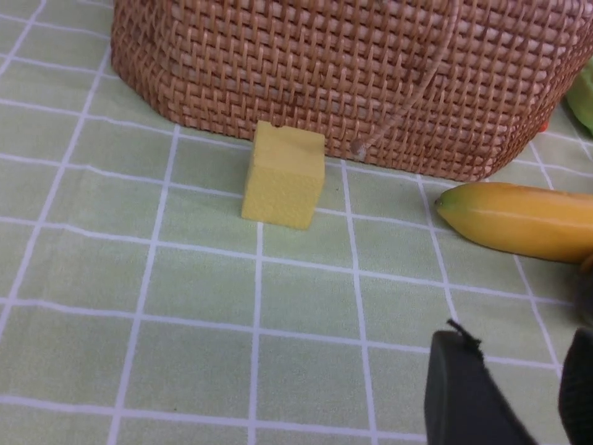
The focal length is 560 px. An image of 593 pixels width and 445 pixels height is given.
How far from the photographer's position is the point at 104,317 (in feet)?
0.688

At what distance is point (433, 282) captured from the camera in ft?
0.907

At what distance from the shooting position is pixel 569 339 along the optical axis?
0.274m

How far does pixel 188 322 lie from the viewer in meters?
0.219

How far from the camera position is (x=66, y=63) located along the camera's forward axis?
1.017 feet

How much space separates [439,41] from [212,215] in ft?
0.443

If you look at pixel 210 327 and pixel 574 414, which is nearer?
pixel 574 414

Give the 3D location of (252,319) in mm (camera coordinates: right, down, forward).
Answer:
(-18, 40, 229)

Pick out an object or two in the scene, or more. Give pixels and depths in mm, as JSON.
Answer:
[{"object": "counter", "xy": [88, 277], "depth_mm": 220}]

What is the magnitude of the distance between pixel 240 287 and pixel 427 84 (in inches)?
5.36

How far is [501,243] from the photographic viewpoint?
28.6 cm

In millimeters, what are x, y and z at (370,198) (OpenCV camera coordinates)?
(41, -13, 306)

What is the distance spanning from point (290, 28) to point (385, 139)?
82 millimetres

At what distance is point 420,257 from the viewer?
0.940 feet

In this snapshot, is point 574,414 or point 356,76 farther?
point 356,76

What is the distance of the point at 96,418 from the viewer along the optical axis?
0.603 feet

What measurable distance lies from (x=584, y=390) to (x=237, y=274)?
16.1 centimetres

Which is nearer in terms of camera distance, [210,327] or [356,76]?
[210,327]
